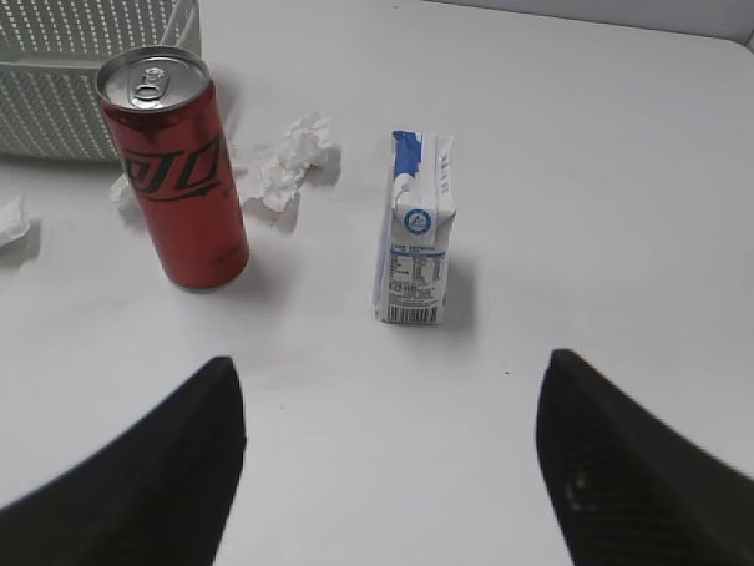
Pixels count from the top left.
Q1. how far forward must the claw go to be level with the tissue located at (x=15, y=225)
A1. 28.4cm

Q2. Does the tissue located at (x=15, y=225) lie left or right of the jaws?
A2. Left

Q3. sideways offset the can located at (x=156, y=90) vs gripper
A3. Left 11.1cm

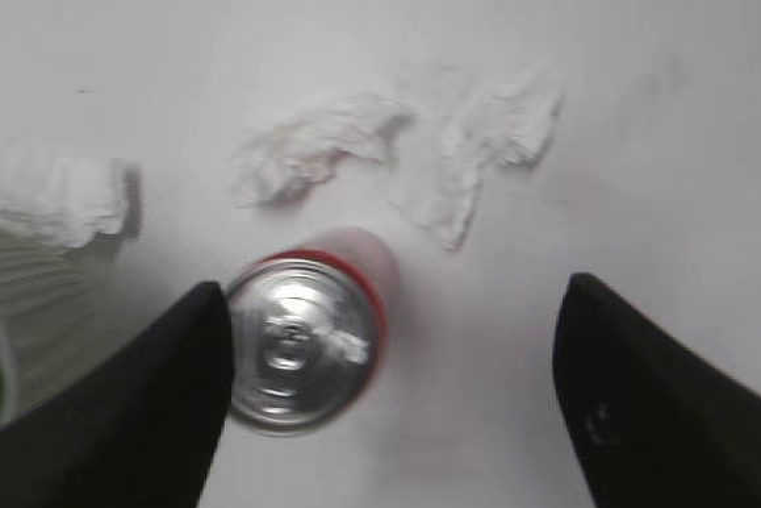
Q4. how far forward must the claw go to be level with the can located at (x=310, y=303)
A4. 6.6cm

Q5. Does the can located at (x=310, y=303) lie left or right of the jaws?
A5. Left

Q6. sideways offset the tissue located at (x=53, y=198) vs gripper
A6. Left 17.1cm

